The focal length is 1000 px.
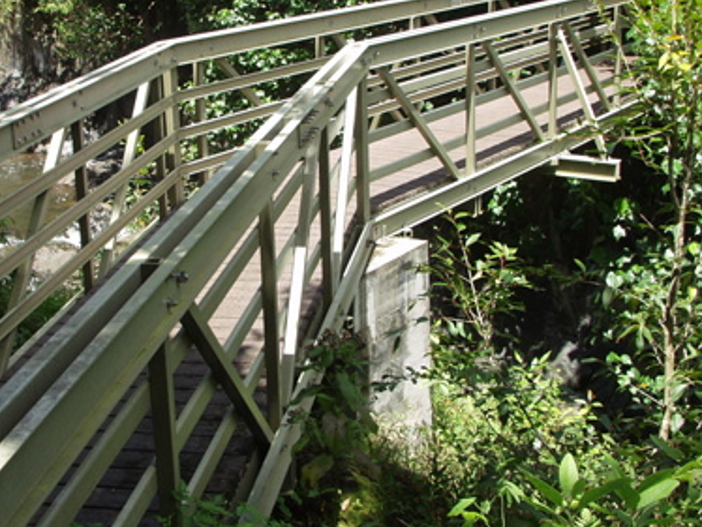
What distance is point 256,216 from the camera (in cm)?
308

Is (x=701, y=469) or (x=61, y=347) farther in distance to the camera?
(x=701, y=469)

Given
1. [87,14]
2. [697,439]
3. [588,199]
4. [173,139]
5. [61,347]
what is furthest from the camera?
[87,14]

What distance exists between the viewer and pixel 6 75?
19.8 meters

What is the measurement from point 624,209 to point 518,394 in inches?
183

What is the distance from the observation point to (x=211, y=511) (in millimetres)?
2613

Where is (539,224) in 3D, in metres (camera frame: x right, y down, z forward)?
(2.00, -0.43, 10.86)

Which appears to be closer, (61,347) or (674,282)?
(61,347)

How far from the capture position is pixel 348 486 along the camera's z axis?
4223mm

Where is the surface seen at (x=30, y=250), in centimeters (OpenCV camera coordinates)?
(-129, -5, 395)

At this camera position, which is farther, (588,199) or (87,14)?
(87,14)

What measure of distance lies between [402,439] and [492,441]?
2.44 feet

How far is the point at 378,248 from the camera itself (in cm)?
556

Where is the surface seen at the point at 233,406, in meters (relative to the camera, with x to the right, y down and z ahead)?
(-0.36, 0.44, 3.11)

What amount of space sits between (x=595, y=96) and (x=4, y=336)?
719cm

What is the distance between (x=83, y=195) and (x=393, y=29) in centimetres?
928

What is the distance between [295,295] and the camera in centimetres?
369

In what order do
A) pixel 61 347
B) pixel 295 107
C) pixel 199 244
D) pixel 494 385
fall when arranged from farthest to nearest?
pixel 494 385
pixel 295 107
pixel 199 244
pixel 61 347

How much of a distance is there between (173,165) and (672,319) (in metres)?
2.95

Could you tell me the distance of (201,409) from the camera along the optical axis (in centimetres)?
282

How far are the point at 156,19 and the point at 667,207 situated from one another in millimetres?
15890

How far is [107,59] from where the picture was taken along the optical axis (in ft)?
60.4

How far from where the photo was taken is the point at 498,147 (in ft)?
24.6
